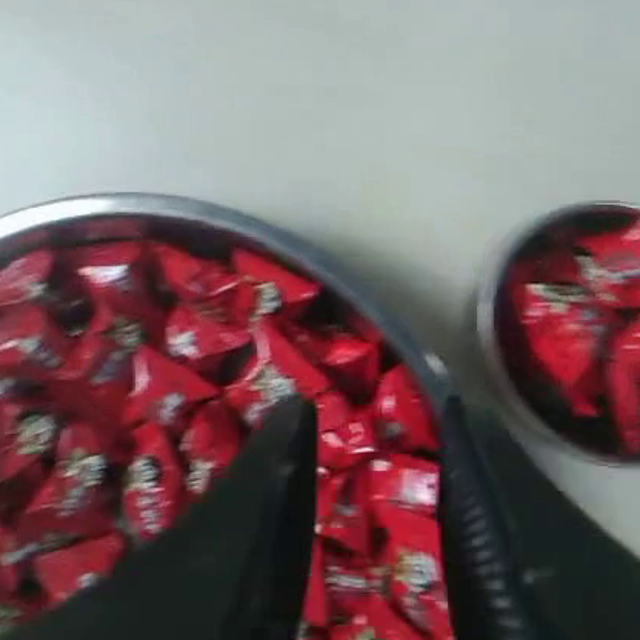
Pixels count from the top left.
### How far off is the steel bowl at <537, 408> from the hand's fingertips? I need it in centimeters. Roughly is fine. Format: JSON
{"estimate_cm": 8}

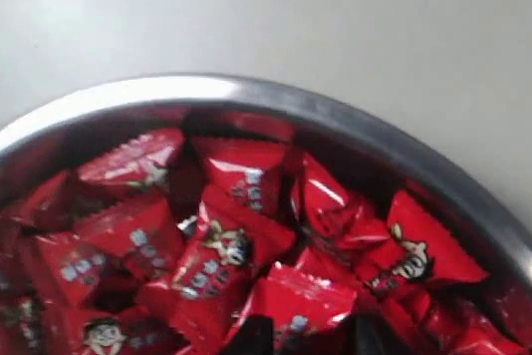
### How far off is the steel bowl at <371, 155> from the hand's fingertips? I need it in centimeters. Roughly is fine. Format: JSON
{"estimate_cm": 5}

